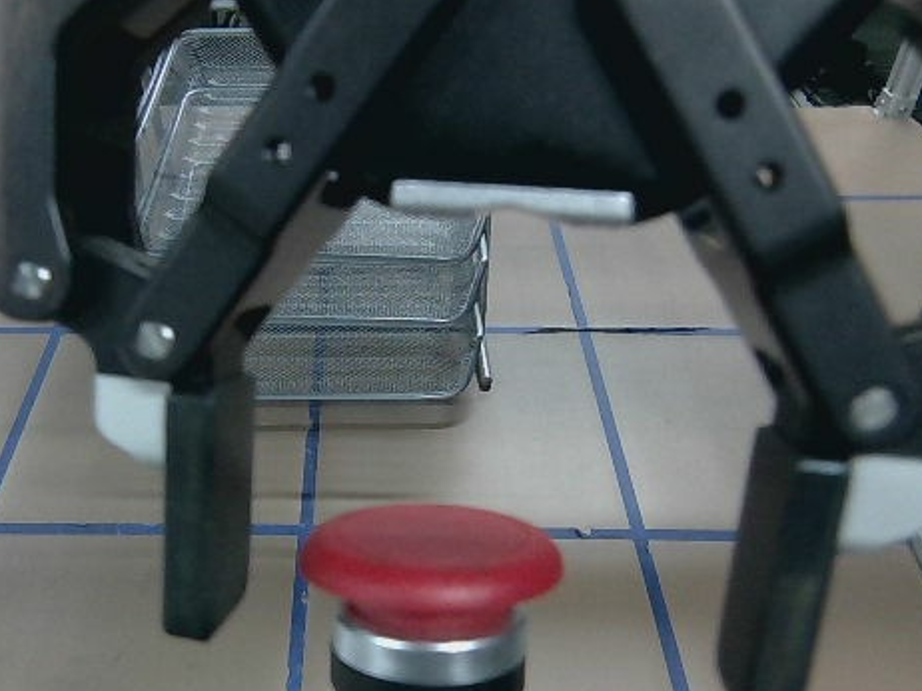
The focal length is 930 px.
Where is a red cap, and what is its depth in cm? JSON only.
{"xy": [428, 572], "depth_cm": 12.7}
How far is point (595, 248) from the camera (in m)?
0.935
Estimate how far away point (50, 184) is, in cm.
12.8
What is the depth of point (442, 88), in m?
0.116
